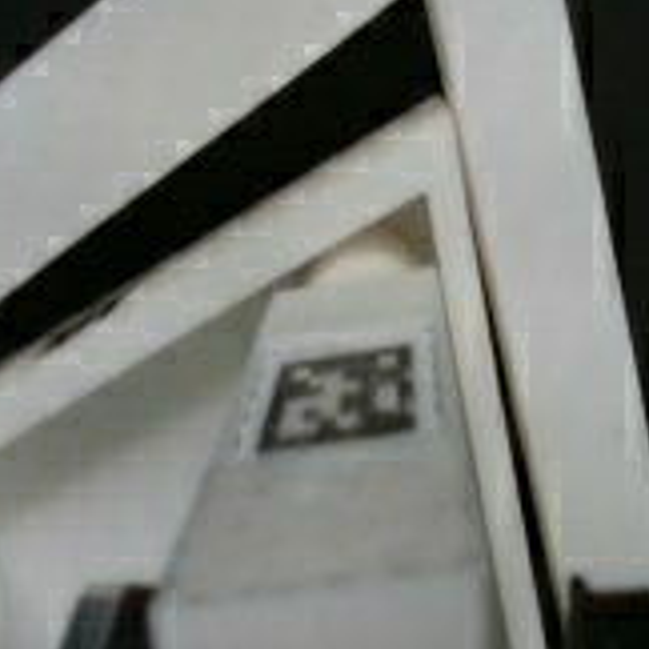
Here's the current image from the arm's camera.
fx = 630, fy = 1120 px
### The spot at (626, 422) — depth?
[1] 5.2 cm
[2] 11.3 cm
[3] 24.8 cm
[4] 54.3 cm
[2]

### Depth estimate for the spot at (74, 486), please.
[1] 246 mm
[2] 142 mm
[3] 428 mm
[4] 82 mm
[2]

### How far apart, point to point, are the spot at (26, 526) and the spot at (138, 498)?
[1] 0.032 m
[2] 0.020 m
[1]

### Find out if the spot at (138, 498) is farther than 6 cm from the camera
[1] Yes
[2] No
[1]

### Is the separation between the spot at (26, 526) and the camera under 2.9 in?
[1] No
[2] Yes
[1]

